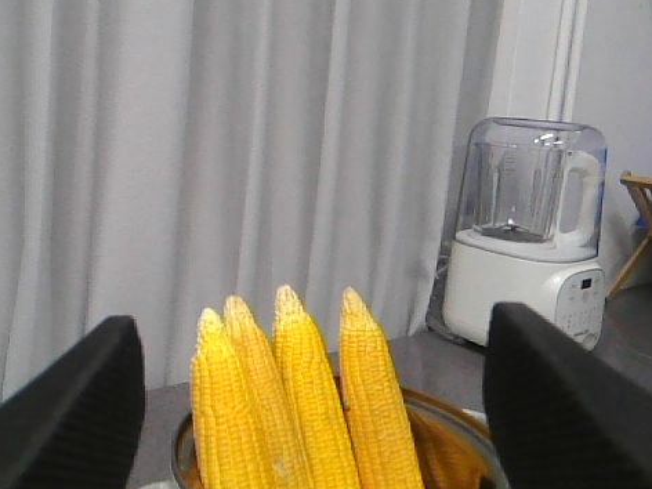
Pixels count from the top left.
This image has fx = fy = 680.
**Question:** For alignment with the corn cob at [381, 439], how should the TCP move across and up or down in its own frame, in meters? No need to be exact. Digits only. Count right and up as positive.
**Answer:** 0.06, -0.30

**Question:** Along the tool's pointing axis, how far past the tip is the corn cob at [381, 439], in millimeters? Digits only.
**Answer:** 306

